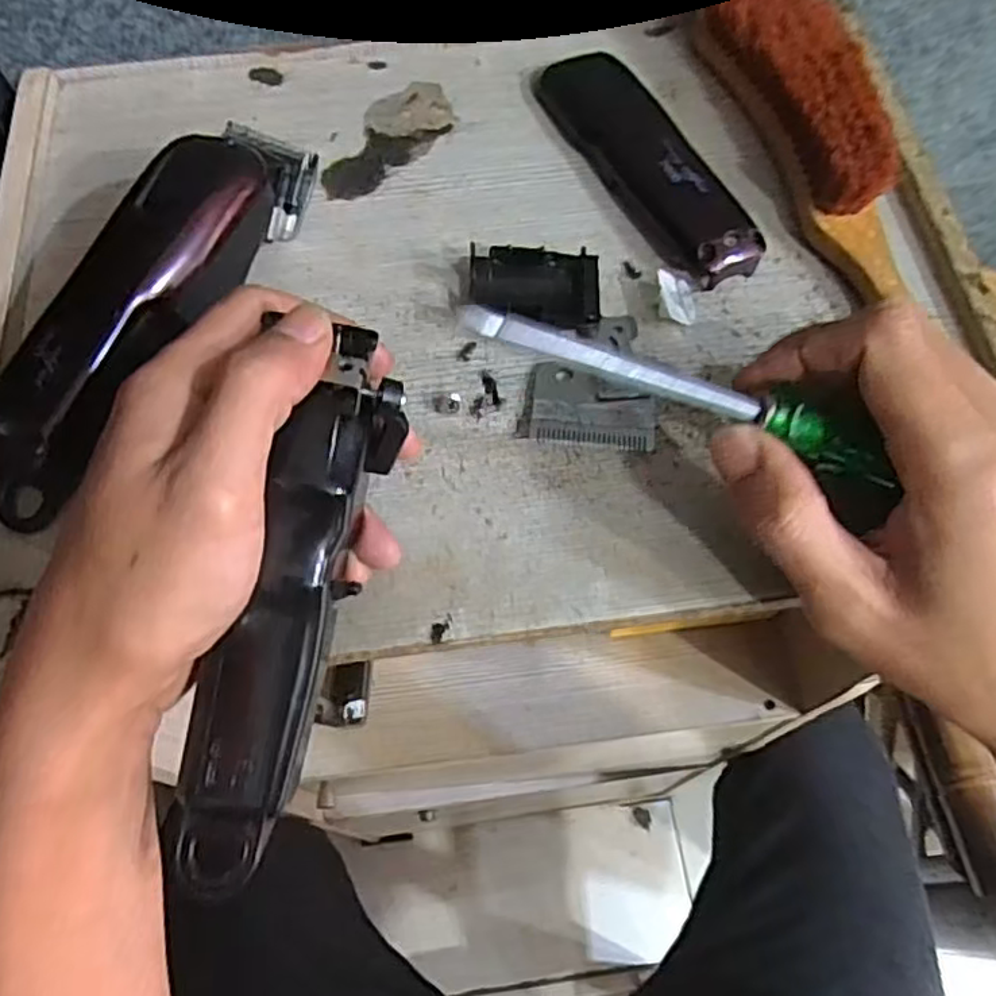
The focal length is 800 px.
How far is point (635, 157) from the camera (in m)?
0.338
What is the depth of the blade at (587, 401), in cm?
30.4
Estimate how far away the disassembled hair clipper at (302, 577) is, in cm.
25.7
